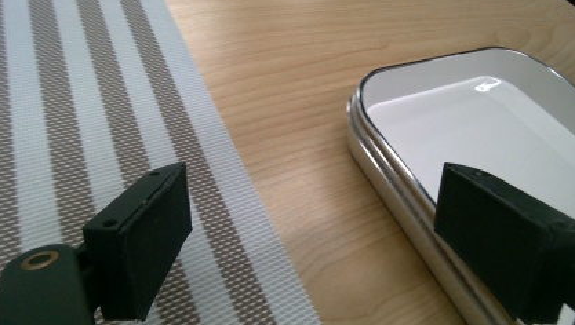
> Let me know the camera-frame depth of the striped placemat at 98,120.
5.2 inches
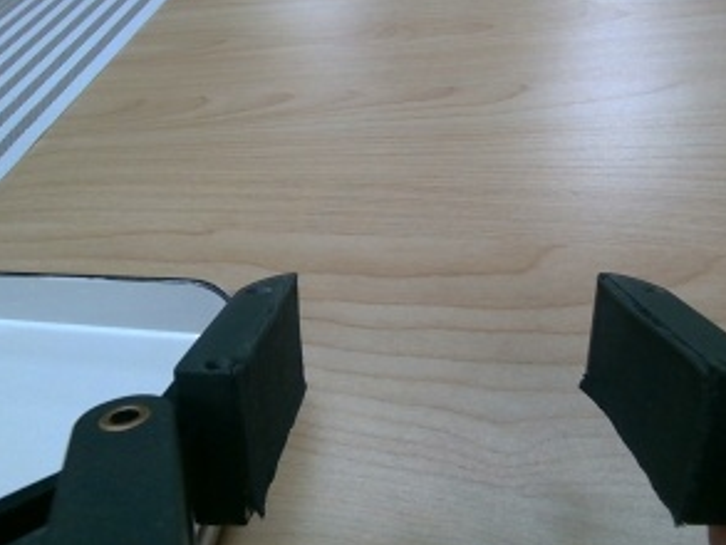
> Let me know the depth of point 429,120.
9.5 inches
